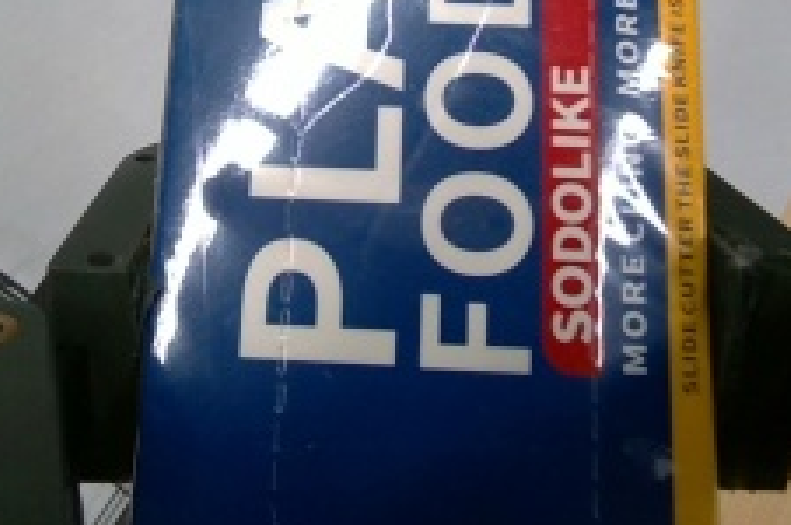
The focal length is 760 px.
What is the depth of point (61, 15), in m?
0.245
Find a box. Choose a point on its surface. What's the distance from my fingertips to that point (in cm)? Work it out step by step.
Where the fingertips would meet: at (393, 195), depth ≈ 11.2 cm
Box: at (425, 390), depth ≈ 7.3 cm
Forward = object depth - fingertip depth = 7.3 - 11.2 = -3.9 cm
Right of the fingertips ≈ 0.0 cm
Down from the fingertips ≈ 1.8 cm
Distance = √(forward² + right² + down²) = √((-3.9)² + 0.0² + 1.8²) = 4.3 cm
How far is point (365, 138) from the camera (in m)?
0.078
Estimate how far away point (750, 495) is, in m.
0.237
